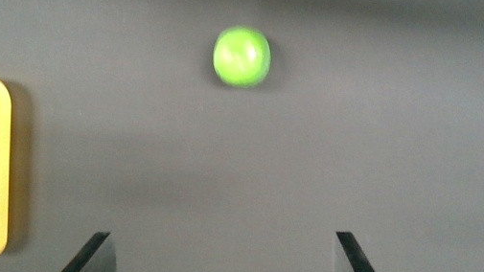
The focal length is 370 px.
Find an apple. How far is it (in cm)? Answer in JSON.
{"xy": [242, 57], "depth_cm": 43.5}
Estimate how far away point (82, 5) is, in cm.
50.3
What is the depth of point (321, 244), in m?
0.54
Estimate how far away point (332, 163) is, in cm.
52.3
